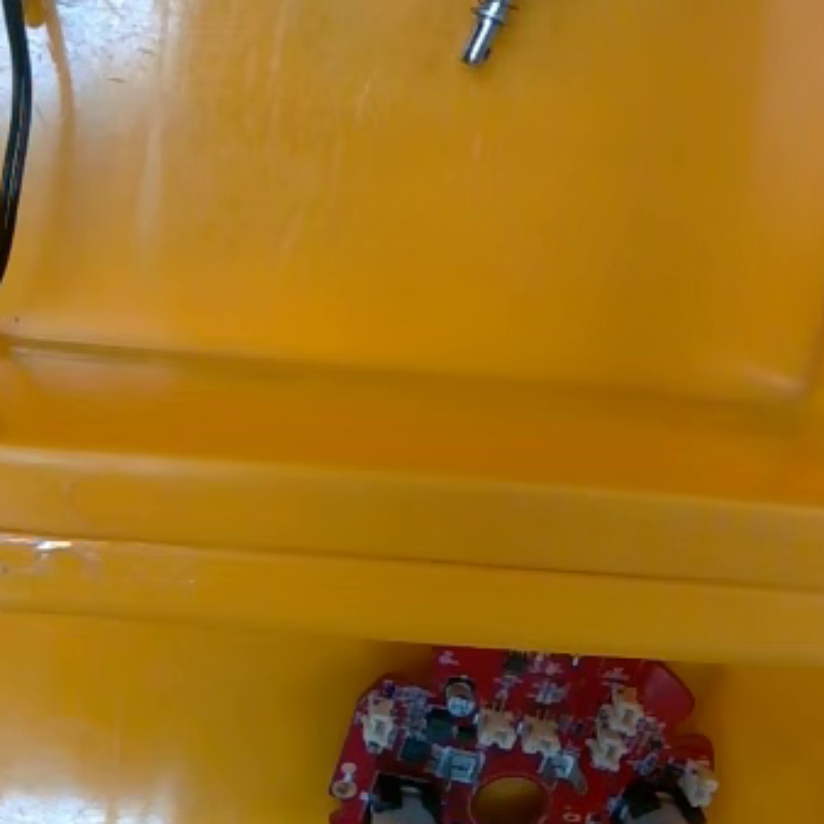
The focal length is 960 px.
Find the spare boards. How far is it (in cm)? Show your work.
Pixel: (510, 781)
Edges: (338, 770), (715, 790)
Span in the image = √((715 − 338)² + (790 − 770)²) = 378 px
True span ≈ 9.1 cm
Distance = focal length × true span / span in the image = 960 × 9.1 / 378 = 23.1 cm
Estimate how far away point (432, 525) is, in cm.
16.0
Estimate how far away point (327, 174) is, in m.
0.206
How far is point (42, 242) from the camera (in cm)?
20.8
